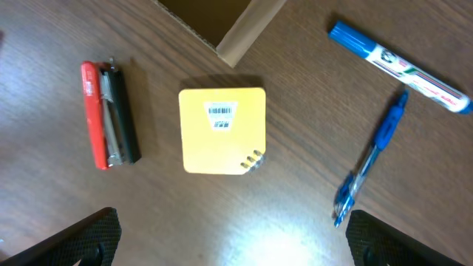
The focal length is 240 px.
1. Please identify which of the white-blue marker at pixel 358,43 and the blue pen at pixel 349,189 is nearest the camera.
the white-blue marker
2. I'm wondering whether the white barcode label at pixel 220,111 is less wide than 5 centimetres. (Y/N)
Y
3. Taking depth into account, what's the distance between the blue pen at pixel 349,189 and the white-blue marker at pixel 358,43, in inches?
about 5 inches
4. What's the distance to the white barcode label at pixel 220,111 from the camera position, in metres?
about 0.22 metres
